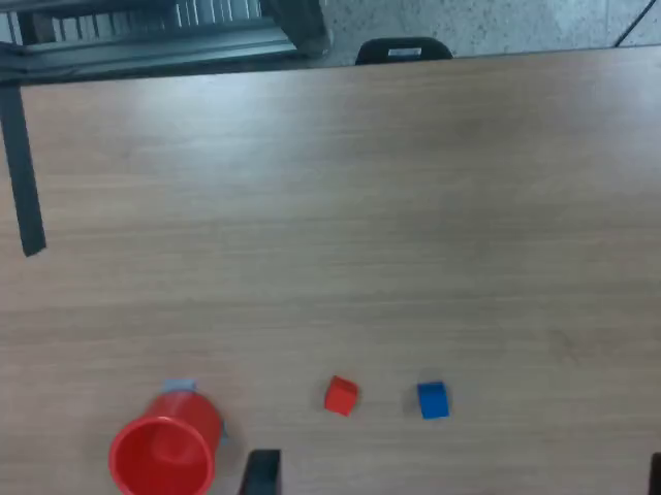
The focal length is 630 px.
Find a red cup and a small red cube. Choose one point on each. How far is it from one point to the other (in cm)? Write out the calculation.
Red cup: pixel (163, 453), depth ≈ 64.3 cm
Small red cube: pixel (343, 391), depth ≈ 60.1 cm
Gap across the image ≈ 19.4 cm
Depth gap = 64.3 − 60.1 = 4.2 cm
Straight-line distance = √(gap across the image² + depth gap²) = √(19.4² + 4.2²) = 19.8 cm
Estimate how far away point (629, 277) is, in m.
0.595
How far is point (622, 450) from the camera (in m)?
0.633
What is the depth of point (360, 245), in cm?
59.6
